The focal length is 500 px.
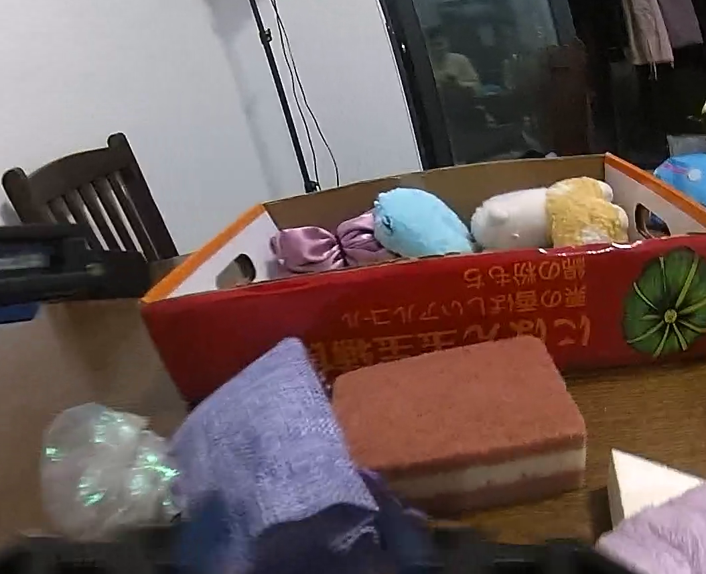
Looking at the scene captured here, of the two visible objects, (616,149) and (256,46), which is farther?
(616,149)

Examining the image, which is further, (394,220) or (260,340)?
(394,220)

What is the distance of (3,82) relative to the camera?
29.30 inches

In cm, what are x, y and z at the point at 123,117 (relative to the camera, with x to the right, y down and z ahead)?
(-55.5, -45.3, 111.6)

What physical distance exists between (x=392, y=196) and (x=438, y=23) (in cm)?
161.8

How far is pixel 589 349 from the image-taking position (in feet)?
0.762

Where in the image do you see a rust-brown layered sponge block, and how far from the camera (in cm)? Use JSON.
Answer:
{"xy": [460, 424], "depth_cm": 17.8}

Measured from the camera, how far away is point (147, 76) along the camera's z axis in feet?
4.043

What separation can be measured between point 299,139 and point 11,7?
1.140m

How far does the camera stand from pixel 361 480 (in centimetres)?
14.2

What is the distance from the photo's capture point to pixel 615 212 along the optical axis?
308 mm

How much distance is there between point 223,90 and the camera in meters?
1.671

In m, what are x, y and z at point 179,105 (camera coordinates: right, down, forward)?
(-0.499, -0.567, 1.378)

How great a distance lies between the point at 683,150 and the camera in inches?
111.17

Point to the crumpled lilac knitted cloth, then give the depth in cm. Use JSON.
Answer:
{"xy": [279, 477], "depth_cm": 13.9}

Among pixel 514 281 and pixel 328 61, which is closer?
pixel 514 281

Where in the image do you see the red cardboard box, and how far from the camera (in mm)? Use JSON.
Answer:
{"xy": [440, 316], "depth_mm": 238}

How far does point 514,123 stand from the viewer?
1.835 meters

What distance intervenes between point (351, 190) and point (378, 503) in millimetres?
353

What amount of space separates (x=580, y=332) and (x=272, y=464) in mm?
164
